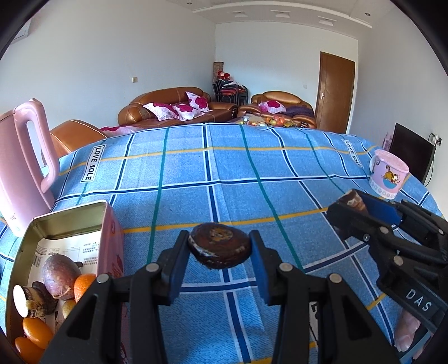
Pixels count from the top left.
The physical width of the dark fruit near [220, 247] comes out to 39 mm.
